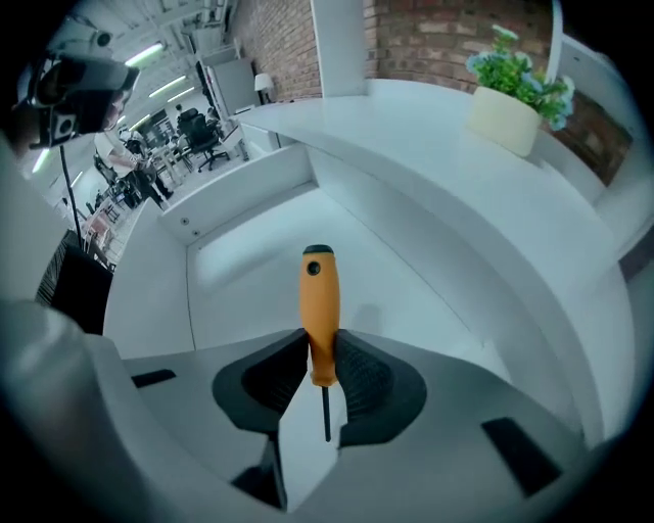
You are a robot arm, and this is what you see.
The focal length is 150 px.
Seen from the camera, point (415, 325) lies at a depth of 14.5 cm.
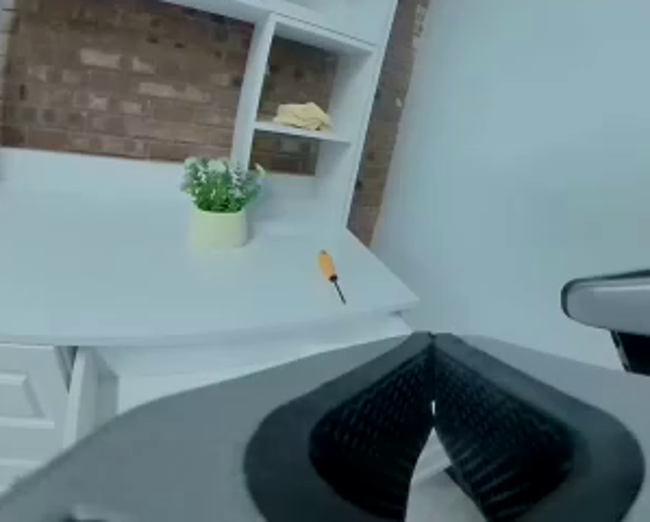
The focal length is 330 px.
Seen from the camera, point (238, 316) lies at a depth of 56.9 cm.
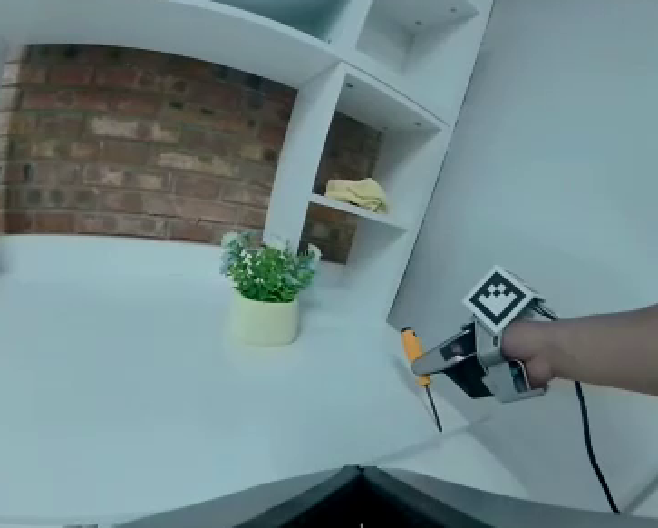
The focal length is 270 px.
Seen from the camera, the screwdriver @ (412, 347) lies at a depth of 39.3 cm.
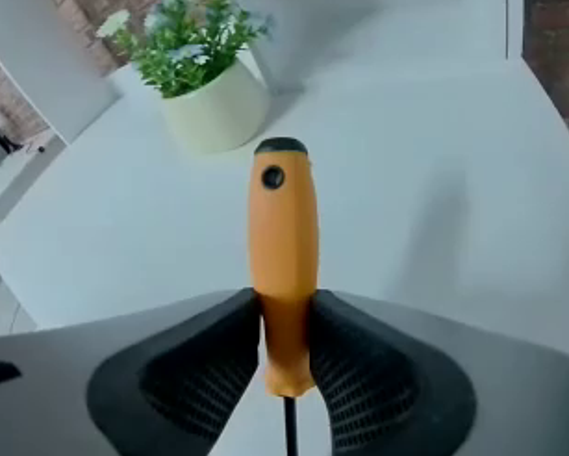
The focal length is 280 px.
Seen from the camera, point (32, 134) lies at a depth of 141.1 cm.
